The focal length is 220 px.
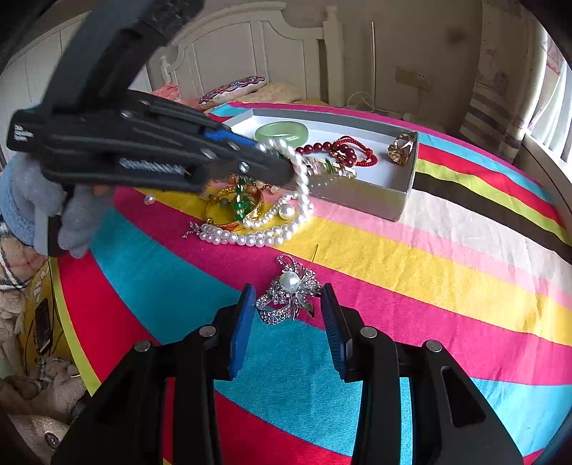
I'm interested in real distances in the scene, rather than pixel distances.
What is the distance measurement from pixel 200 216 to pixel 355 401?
20.2cm

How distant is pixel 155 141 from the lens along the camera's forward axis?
0.218 ft

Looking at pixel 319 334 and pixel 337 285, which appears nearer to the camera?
pixel 319 334

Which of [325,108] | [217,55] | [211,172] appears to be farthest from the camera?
[217,55]

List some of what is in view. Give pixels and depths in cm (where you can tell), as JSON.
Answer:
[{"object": "pearl necklace", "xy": [304, 186]}, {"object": "brooch", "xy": [290, 290], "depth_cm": 12.0}]

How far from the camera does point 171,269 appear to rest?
166 mm

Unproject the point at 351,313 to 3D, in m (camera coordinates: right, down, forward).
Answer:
(0.028, 0.034, 0.091)

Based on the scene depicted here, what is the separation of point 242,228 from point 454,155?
13.50 inches

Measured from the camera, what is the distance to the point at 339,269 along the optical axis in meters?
0.152

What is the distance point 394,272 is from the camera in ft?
0.472

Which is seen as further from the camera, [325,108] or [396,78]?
[396,78]

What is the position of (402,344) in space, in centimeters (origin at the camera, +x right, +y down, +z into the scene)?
(4.5, 4.2, 7.1)

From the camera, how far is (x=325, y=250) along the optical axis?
0.164 meters

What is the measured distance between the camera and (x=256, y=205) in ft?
0.631

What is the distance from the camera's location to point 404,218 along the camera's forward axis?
0.585 ft

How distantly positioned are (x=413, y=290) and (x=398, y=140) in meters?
0.201

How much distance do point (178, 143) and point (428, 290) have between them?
17.1 cm

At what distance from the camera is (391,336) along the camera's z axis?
114 mm
